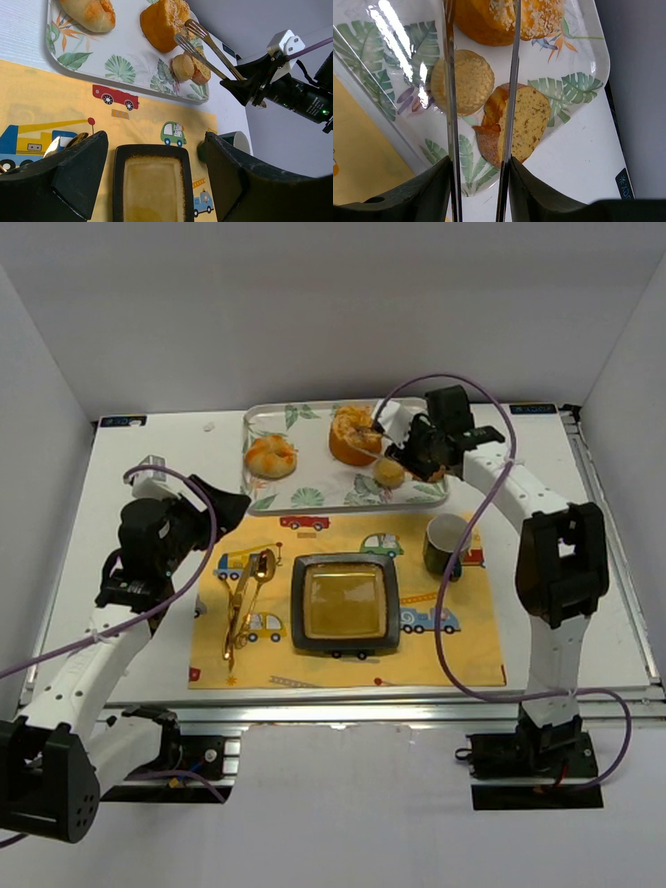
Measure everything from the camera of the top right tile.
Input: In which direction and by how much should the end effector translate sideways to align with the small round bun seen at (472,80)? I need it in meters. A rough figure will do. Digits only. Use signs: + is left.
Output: 0.01
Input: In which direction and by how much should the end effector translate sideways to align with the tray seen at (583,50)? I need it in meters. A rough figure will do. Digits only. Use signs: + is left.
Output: -0.14
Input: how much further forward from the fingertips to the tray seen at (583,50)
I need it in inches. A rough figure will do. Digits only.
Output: 9
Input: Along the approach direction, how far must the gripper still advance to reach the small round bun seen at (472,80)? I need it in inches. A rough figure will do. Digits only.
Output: 4
